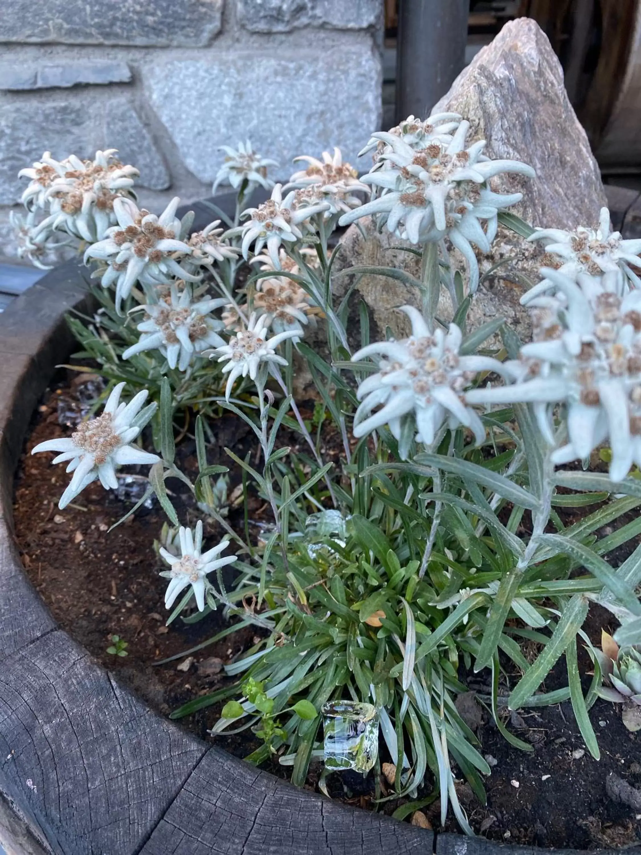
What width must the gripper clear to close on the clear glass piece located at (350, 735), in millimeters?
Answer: 27mm
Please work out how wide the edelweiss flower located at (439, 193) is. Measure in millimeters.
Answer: 77mm
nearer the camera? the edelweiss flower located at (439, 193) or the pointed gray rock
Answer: The edelweiss flower
